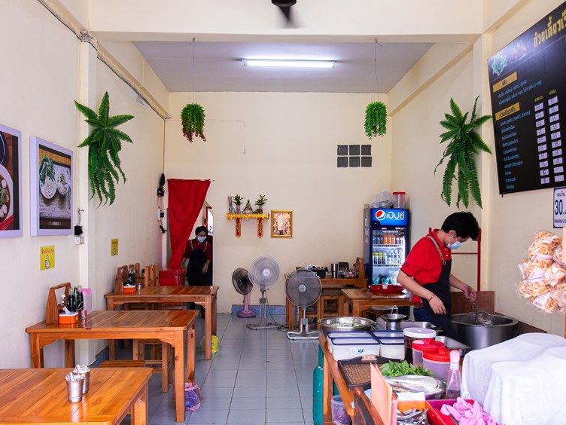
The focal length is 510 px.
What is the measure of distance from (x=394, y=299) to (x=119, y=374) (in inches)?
165

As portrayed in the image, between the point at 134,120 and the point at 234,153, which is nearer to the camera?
the point at 134,120

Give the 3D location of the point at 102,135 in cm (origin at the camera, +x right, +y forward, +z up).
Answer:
(-186, 543, 79)

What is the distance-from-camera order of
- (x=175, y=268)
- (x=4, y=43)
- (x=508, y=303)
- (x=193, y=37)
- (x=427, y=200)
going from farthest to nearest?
(x=175, y=268) → (x=427, y=200) → (x=193, y=37) → (x=508, y=303) → (x=4, y=43)

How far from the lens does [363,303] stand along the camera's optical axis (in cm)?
662

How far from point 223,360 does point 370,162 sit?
4.91 meters

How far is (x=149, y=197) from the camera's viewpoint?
8.59 m

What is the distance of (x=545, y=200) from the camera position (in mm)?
4104

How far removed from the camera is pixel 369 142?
9748 mm

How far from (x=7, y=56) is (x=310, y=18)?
2.89 metres

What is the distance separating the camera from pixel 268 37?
5.56 m

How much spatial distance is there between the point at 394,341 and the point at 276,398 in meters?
2.40

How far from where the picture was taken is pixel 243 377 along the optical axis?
5.86m

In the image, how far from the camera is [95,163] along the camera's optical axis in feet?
17.9

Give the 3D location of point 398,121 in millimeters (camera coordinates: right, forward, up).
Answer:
(2089, 9181, 1630)

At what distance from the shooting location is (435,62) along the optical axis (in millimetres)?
6790

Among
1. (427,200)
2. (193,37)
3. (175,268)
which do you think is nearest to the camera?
(193,37)

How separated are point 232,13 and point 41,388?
411 cm

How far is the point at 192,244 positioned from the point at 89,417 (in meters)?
6.98

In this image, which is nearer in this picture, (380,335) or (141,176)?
(380,335)

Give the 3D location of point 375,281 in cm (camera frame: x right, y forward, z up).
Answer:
(159, 859, -118)

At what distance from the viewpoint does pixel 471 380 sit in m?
2.06
